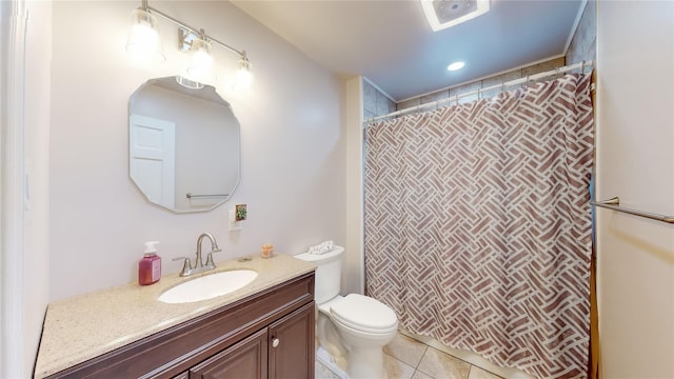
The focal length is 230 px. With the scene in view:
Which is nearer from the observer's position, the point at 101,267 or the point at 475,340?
the point at 101,267

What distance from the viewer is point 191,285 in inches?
41.6

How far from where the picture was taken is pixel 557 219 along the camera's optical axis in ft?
4.28

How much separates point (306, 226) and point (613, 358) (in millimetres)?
1710

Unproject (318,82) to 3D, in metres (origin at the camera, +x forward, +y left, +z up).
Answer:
(1.92, 0.16, 0.90)

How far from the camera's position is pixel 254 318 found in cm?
95

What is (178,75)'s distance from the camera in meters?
1.14

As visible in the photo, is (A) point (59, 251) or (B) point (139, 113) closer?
(A) point (59, 251)

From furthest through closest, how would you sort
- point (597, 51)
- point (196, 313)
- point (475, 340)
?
point (475, 340) → point (597, 51) → point (196, 313)

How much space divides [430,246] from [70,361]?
1.81 meters

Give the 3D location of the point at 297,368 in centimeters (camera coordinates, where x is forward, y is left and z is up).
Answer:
(113, 19, -89)

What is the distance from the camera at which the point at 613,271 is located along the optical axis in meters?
1.02

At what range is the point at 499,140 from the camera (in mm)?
1487

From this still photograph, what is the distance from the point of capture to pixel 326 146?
1987 mm

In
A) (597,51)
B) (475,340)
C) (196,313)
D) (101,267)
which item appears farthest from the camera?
(475,340)

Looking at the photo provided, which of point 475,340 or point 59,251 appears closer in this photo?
point 59,251

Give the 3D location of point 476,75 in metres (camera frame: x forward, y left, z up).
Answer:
(2.10, -1.28, 1.05)

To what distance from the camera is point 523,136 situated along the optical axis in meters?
1.40

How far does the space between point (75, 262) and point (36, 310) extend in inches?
13.2

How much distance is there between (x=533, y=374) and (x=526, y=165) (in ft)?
4.06

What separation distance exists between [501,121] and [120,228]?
213 centimetres

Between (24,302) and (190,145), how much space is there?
0.90 m

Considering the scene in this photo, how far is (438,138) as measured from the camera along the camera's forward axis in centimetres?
172
